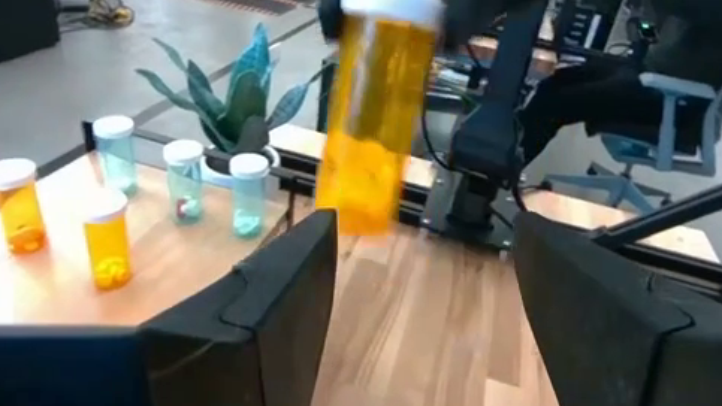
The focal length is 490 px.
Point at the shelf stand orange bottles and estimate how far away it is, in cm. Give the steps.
Location: (12, 206)
Opposite edges: (6, 158), (21, 253)
Apparent size = √((21 − 6)² + (253 − 158)²) = 96 px
True size ≈ 6.6 cm
Depth = focal length × true size / apparent size = 490 × 6.6 / 96 = 33.7 cm
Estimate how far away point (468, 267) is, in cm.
60.4
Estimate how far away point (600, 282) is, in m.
0.07
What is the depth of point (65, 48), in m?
3.17
